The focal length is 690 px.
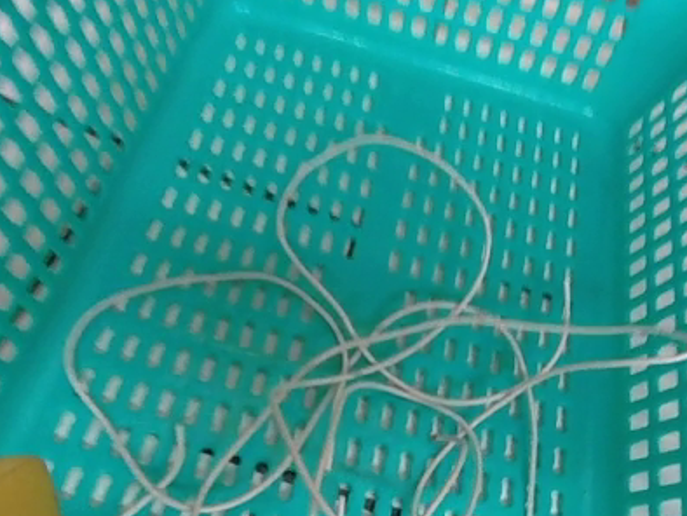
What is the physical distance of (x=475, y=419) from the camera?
0.764 feet

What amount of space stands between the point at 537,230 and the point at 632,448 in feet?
0.318

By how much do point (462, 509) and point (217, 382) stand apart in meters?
0.091

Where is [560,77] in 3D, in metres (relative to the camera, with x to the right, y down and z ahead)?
(0.101, -0.084, 0.314)

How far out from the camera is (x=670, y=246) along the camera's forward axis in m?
0.250

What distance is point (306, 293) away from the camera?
250mm

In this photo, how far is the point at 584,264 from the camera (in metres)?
0.281

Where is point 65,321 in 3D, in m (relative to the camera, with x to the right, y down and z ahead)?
(-0.092, 0.021, 0.234)

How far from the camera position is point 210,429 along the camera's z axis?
0.225 meters

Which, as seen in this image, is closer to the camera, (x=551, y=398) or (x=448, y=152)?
(x=551, y=398)

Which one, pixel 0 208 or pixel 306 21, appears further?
pixel 306 21

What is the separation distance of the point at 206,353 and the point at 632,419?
0.148 meters

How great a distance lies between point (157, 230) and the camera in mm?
258

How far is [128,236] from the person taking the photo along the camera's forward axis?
25.3 centimetres

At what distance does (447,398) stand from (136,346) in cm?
10.8

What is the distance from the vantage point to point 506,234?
0.929 ft

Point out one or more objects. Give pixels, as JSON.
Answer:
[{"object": "pale cable", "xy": [389, 375]}]

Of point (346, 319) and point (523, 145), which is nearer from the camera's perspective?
point (346, 319)
